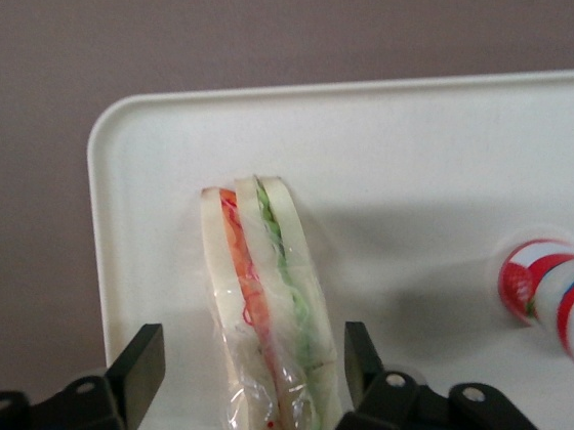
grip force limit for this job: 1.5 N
What depth would a depth sensor at the camera report for the sandwich @ <269, 297>? No need to be exact. Say it as you would aloud. Eighteen centimetres
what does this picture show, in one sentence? a wrapped sandwich lies on a white tray between two black gripper fingers, with a red and white item at the right edge.
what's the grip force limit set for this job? 1.5 N
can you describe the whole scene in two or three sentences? a white tray with rounded corners sits on a plain brownish-grey surface. on it are a sandwich in clear plastic and, partly cut off at the right, a red and white item with a strawberry picture. two black gripper fingers come in from the bottom.
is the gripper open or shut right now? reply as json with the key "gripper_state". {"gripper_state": "open"}
